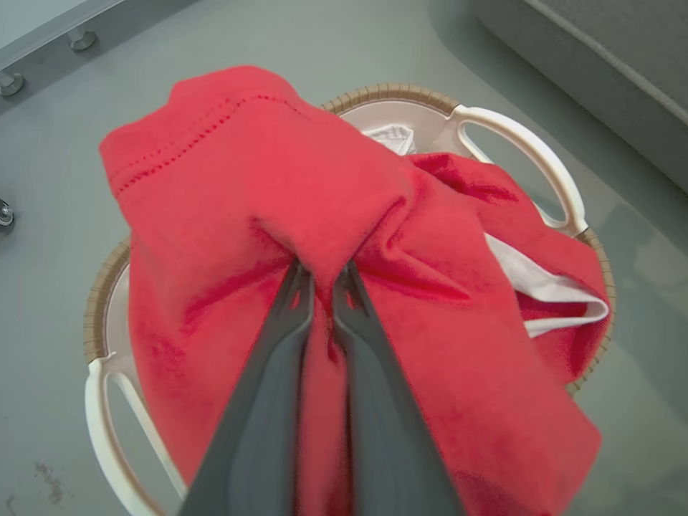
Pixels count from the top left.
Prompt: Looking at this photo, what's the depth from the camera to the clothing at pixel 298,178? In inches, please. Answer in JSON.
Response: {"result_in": 3.5}

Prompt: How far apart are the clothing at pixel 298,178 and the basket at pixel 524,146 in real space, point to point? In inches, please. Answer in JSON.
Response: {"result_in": 7.4}

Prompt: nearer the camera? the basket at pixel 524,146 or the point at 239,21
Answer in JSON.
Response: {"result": "basket at pixel 524,146"}

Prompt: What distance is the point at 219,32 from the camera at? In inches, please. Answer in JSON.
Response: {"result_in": 17.3}

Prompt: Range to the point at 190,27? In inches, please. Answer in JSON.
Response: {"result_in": 17.3}

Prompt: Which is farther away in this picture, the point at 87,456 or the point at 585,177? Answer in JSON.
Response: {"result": "point at 585,177"}

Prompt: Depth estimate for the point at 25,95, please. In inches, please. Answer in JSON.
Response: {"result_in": 15.8}

